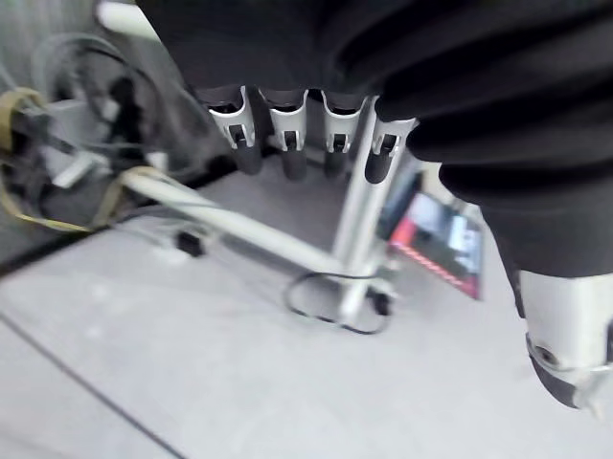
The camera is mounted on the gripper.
What is the distance between pixel column 17, row 91 and pixel column 45, row 163, measured point to point? [m] Format: JSON
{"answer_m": 0.141}
Which is nearer in depth, pixel column 201, row 69 or pixel column 470, row 358? Format: JSON
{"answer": "pixel column 201, row 69"}
What's the camera's distance to pixel column 352, row 379? [m] Format: JSON
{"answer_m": 0.582}
Pick the farther one: pixel column 546, row 303 or pixel column 17, row 91. Format: JSON
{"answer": "pixel column 17, row 91"}
How far does pixel column 45, row 163 lie from the point of view of this shot? [m] Format: JSON
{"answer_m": 0.612}
